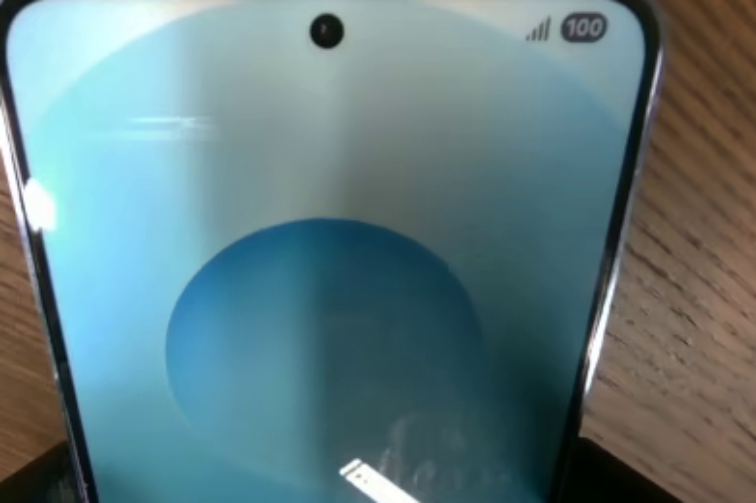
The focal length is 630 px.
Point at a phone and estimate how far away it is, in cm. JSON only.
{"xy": [321, 151], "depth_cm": 6.8}
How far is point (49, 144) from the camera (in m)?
0.07
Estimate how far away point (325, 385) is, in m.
0.08
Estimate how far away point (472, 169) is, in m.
0.07
